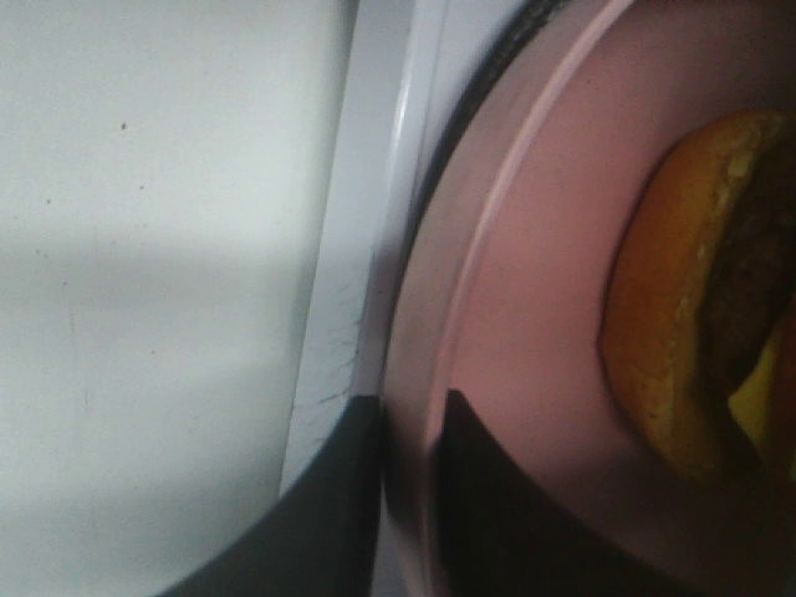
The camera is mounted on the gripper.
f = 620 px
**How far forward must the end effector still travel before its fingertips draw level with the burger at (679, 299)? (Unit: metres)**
Around 0.048 metres to go.

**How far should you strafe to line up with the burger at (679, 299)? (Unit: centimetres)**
Probably 7.4 centimetres to the right.

